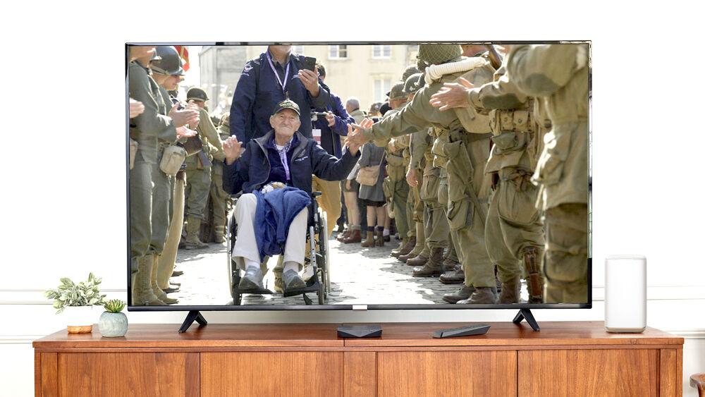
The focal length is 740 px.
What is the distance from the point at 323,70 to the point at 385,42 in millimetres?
301

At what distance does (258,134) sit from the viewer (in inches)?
132

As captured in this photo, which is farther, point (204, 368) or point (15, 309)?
point (15, 309)

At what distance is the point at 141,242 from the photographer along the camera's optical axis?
3.37m

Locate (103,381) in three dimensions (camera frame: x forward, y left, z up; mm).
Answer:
(3162, 1055, -775)

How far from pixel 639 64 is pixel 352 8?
1.48m

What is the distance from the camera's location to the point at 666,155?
3771mm

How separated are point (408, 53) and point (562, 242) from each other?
1093 millimetres

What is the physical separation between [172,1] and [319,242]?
143cm

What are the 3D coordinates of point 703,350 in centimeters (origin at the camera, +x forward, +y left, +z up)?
(382, -180, -78)

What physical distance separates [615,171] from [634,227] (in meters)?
0.30

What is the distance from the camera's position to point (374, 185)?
3.35 m

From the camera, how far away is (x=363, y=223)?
3320mm

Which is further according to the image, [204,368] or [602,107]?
[602,107]

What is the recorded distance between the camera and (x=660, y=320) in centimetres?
379

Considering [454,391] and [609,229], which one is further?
[609,229]

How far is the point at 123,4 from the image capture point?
371cm

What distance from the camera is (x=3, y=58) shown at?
3.74m

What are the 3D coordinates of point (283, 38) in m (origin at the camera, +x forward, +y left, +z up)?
(3.69, 0.34, 0.79)

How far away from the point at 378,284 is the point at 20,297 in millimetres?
1827

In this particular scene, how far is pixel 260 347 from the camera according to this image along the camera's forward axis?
3.14 meters
